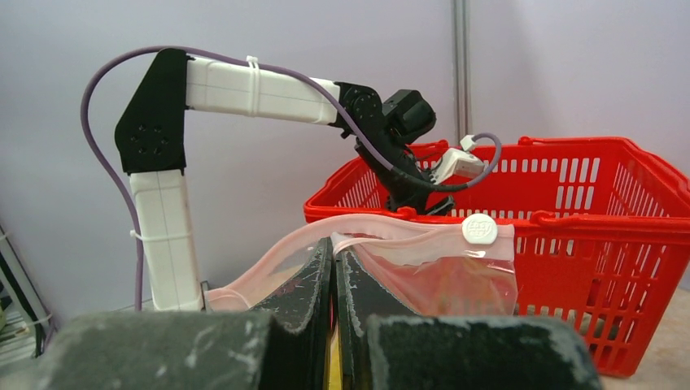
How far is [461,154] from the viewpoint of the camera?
0.500m

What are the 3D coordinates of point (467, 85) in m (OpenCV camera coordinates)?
(0.317, -0.291, 0.911)

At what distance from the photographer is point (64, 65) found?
1.896 ft

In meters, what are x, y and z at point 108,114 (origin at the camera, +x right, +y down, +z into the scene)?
(-0.424, -0.149, 0.624)

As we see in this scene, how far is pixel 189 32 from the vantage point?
25.24 inches

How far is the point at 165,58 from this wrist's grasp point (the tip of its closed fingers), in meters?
0.307

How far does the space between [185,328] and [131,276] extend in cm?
82.1

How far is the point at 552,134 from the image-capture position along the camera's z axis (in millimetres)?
744

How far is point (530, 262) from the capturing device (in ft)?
1.313

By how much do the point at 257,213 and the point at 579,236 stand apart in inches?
24.39

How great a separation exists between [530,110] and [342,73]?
0.427 m

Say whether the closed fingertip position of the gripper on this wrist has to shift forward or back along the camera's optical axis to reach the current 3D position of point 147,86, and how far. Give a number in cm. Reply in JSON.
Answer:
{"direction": "forward", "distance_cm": 19.8}

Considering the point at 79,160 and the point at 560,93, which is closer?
the point at 79,160

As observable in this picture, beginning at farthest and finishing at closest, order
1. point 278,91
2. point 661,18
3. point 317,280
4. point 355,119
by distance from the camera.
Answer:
point 661,18, point 355,119, point 278,91, point 317,280

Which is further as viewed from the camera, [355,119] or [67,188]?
[67,188]

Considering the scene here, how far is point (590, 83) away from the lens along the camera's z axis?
0.651 m

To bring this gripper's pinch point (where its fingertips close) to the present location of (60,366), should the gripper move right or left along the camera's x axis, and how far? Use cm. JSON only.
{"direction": "left", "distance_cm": 2.1}

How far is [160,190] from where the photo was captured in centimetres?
38.4

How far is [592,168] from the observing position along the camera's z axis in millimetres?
596

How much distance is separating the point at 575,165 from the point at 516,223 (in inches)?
12.83

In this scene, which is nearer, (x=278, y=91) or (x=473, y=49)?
(x=278, y=91)

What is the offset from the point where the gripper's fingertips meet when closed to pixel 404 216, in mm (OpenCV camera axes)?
(75, 2, 270)

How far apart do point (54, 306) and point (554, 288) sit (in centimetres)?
85.6

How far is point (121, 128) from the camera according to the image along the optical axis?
347 mm

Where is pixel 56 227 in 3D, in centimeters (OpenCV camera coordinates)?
(-52.9, 5.4, 63.7)

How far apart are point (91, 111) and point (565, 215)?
866 mm

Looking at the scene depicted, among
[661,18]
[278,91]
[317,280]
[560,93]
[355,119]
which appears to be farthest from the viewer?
[560,93]
